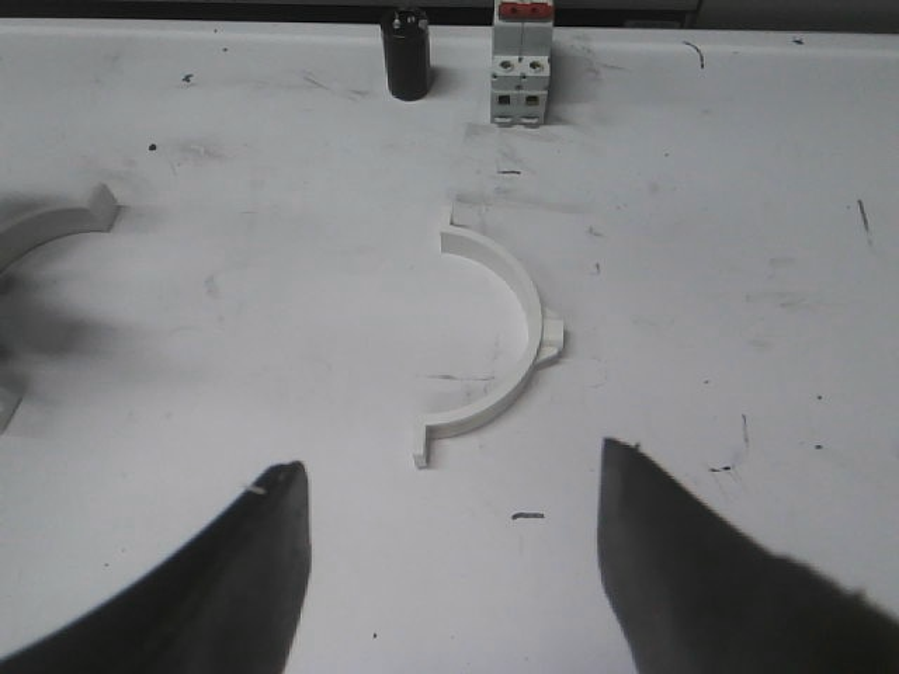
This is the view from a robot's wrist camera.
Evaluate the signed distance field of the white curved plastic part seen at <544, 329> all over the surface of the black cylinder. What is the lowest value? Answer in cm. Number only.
11
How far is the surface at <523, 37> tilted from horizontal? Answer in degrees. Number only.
88
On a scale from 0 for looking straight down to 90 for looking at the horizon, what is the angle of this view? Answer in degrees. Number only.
28
